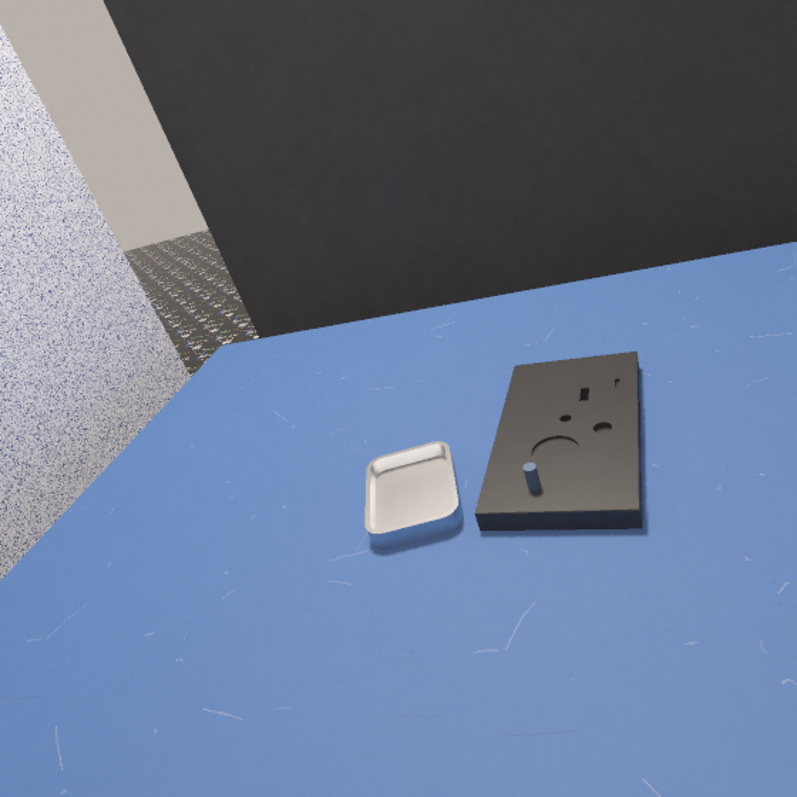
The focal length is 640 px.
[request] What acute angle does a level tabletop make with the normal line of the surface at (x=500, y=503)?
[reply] 90 degrees
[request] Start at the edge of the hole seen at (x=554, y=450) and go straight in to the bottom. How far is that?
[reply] 0.3 centimeters
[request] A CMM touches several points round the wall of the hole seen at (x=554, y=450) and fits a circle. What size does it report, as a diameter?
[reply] 3.7 centimeters
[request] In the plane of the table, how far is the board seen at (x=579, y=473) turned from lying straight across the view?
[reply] 73 degrees
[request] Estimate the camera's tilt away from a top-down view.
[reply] 61 degrees
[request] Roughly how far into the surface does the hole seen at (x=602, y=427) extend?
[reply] 0.6 centimeters
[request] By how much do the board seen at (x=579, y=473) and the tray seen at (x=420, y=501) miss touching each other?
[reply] 1.5 centimeters
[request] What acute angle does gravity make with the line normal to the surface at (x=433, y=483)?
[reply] 0 degrees
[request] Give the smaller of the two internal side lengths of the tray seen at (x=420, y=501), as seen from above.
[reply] 6.8 centimeters
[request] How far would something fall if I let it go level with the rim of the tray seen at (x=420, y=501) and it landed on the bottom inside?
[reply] 1.3 centimeters
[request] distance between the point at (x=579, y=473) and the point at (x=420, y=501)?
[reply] 13.1 centimeters
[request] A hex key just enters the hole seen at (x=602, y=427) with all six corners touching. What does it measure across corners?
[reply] 1.5 centimeters
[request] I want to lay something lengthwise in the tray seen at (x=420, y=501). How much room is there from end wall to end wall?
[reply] 9.4 centimeters
